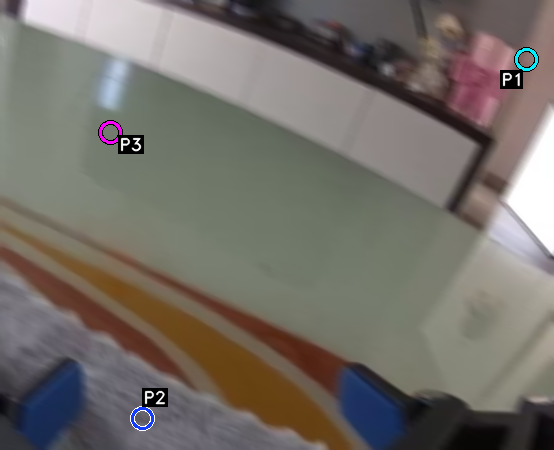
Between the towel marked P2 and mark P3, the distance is 23.7 cm.
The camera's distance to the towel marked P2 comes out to 14.6 cm.
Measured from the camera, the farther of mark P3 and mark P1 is mark P1.
